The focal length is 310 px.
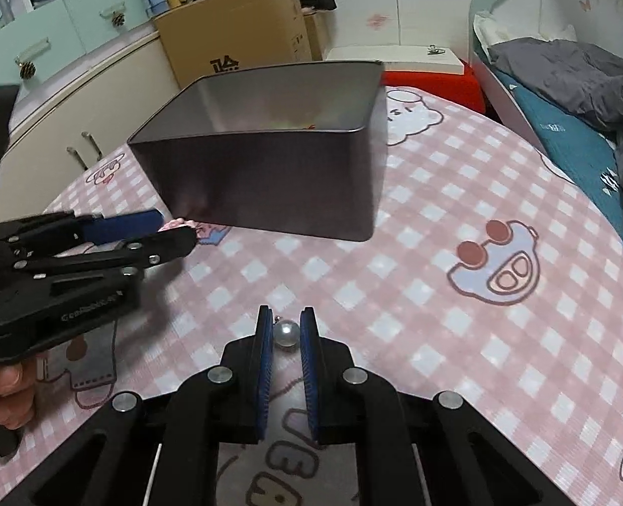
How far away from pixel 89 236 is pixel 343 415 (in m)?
0.174

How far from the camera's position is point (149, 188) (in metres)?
0.234

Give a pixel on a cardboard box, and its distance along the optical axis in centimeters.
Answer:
(235, 33), 77.1 centimeters

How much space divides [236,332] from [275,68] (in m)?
0.170

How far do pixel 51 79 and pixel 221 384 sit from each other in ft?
3.282

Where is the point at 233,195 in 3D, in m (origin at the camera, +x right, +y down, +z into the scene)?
(-0.042, -0.032, 0.164)

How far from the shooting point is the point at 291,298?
0.497ft

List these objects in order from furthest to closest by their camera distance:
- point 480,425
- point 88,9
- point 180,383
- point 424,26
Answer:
point 424,26, point 88,9, point 180,383, point 480,425

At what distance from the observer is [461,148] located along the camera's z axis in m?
0.199

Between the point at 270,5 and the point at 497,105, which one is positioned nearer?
the point at 270,5

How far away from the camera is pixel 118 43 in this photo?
73.8 cm

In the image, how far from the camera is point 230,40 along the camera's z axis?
79.4 centimetres

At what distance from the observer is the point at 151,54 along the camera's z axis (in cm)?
79.9

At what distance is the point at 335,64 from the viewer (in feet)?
0.565

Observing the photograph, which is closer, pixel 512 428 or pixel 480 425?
pixel 480 425

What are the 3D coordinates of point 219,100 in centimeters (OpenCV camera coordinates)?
(-7.0, -11.9, 21.4)

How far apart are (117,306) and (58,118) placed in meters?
0.792

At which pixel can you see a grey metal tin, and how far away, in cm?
(275, 183), 14.8 cm

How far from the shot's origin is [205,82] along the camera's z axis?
7.97 inches
